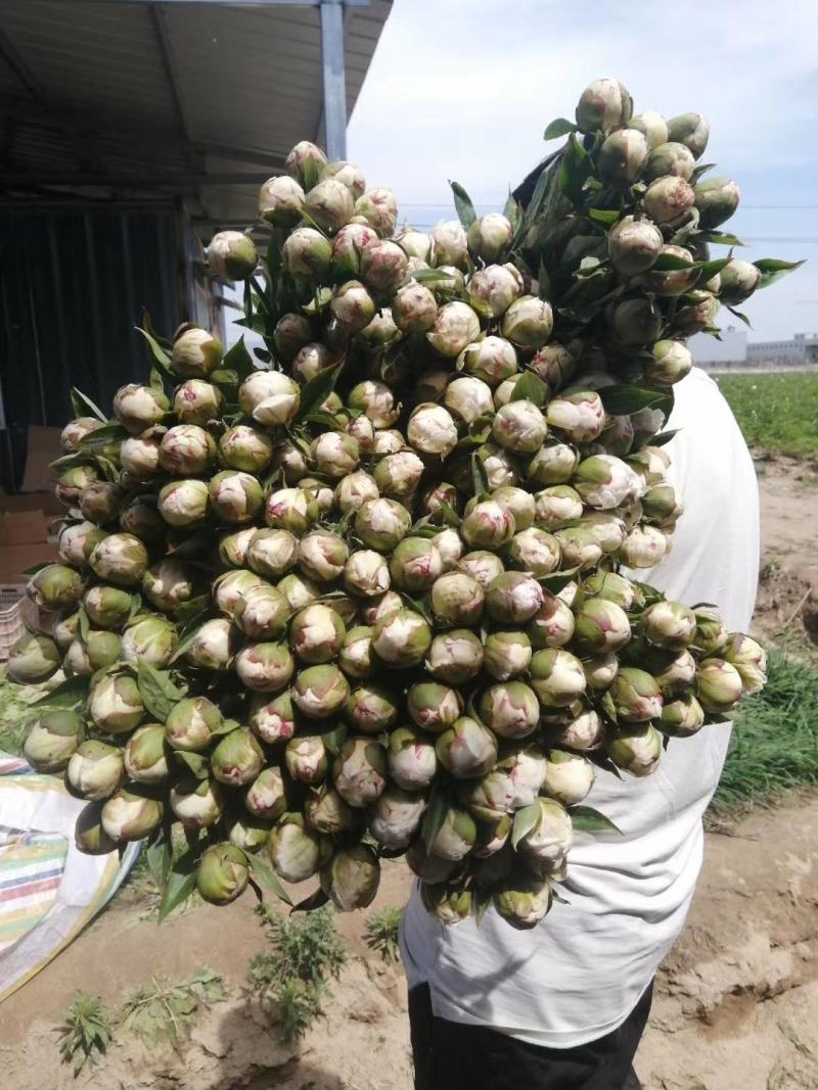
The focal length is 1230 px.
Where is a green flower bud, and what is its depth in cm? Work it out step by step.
Position in the image: (352, 878)
Endpoints: (339, 911), (363, 844)
Span in the image = √((363 - 339)² + (911 - 844)²) = 71 px
Actual span ≈ 5.1 cm
Depth = focal length · actual span / span in the image = 1230 · 5.1 / 71 = 88.4 cm
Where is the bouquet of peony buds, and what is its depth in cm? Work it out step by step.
Position in the image: (395, 537)
Endpoints: (166, 910), (676, 119)
Span in the image = √((676 - 166)² + (910 - 119)²) = 941 px
Actual span ≈ 66.1 cm
Depth = focal length · actual span / span in the image = 1230 · 66.1 / 941 = 86.4 cm
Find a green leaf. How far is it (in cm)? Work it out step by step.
Position in the image: (574, 170)
Endpoints: (573, 202), (575, 134)
Span in the image = √((575 - 573)² + (202 - 134)²) = 68 px
Actual span ≈ 5.1 cm
Depth = focal length · actual span / span in the image = 1230 · 5.1 / 68 = 92.2 cm
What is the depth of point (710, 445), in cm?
112.1
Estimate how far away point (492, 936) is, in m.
1.227
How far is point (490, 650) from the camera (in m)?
0.799
